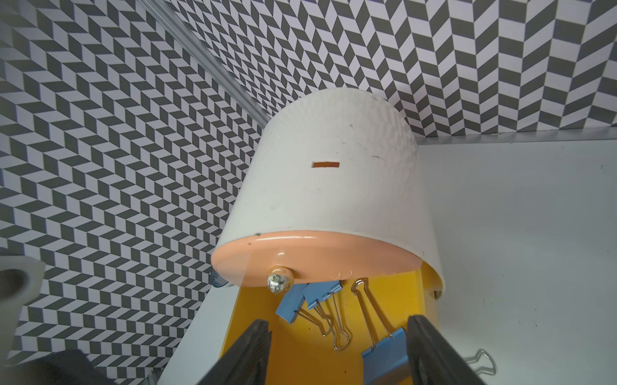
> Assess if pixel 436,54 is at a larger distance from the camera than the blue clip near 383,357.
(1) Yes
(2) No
1
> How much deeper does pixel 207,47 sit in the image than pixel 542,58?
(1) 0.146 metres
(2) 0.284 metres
2
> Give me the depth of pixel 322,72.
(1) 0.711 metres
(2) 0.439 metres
2
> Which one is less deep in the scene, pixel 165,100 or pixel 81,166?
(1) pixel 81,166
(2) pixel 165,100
1
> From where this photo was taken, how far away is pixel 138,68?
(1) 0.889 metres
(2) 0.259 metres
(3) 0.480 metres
3
